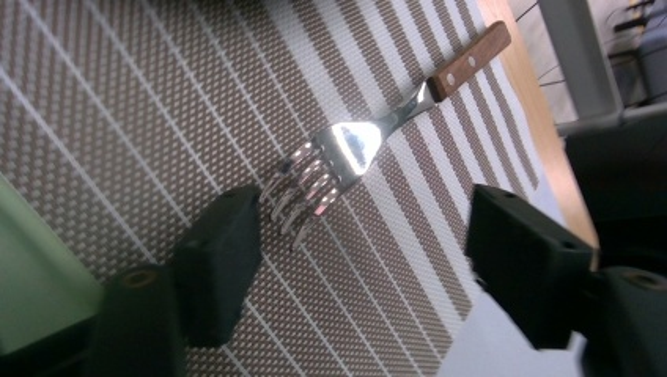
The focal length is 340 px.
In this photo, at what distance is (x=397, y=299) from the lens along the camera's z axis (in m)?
0.140

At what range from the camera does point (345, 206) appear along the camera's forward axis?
0.128m

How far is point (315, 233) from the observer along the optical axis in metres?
0.118

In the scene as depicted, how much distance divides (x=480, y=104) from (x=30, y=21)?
19.3 cm

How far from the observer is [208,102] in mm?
99

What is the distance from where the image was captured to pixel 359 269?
12.9 cm

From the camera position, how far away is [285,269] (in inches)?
4.34

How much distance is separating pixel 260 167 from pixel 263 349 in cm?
5.6

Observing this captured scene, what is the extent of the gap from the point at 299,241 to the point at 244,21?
7.3 centimetres

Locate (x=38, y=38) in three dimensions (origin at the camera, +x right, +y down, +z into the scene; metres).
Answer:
(-0.067, -0.034, 0.077)

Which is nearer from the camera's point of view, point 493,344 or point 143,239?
point 143,239

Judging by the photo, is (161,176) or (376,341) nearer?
(161,176)

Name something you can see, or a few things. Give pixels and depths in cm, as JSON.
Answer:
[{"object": "fork", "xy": [346, 148], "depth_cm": 12.7}, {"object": "striped mat", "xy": [158, 95], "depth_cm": 9.1}]

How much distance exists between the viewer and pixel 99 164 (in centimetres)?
8.2

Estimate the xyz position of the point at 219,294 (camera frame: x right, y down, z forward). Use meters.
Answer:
(-0.021, 0.020, 0.064)

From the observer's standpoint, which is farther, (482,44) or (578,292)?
(482,44)

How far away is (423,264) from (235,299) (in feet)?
0.332

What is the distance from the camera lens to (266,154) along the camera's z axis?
109 mm
